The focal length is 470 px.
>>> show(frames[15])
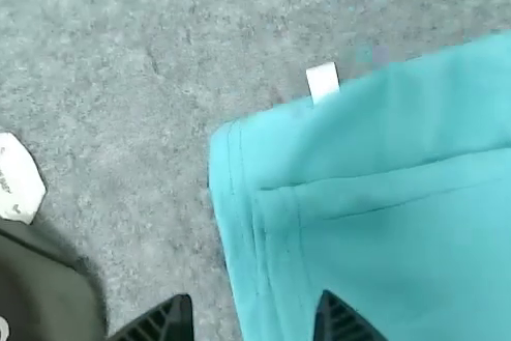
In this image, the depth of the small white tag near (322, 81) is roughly 9 in.
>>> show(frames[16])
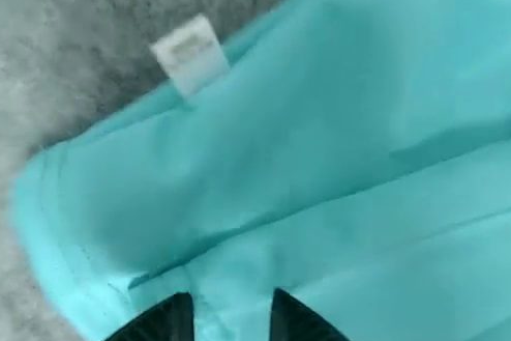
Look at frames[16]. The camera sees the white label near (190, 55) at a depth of 5 in.
